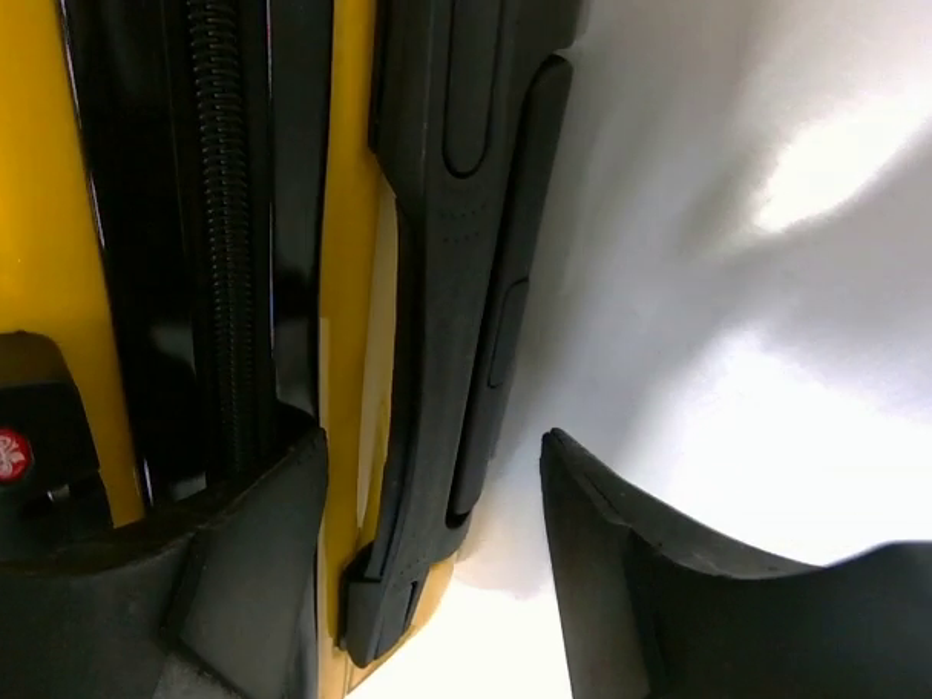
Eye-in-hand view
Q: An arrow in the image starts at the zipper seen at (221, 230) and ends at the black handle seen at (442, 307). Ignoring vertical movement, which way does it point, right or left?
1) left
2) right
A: 2
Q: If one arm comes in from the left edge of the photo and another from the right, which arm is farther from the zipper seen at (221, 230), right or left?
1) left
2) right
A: 2
